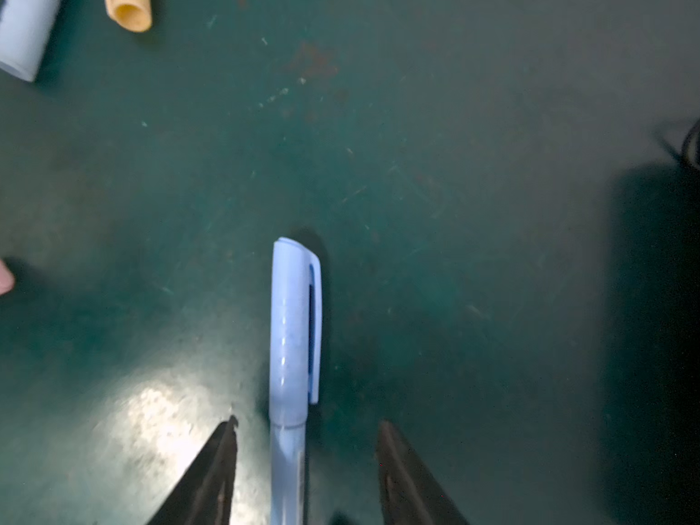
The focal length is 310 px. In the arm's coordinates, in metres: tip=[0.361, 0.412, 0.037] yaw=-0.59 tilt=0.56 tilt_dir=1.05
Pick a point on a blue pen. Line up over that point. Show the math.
Blue pen: at (287, 472)
Where the gripper would land: (304, 426)
Error right in the image ≈ -0.005 m
Error up in the image ≈ -0.014 m
Image right, in the arm's axes = (cos(yaw), sin(yaw)) = (cos(-0.59), sin(-0.59)) = (0.831, -0.556)
Image up, in the arm's axes = (-sin(yaw), cos(yaw)) = (0.556, 0.831)
Move = error right * image right + error up * image up = -0.005 * (0.831, -0.556) + (-0.014) * (0.556, 0.831) = (-0.012, -0.009) m
Goal = tip + move = (0.361, 0.412) + (-0.012, -0.009) = (0.349, 0.403) m
Distance to move = sqrt((-0.012)^2 + (-0.009)^2) = 0.015 m
Lined up to begin with (within 0.02 m)? 0.015 < 0.02, so yes
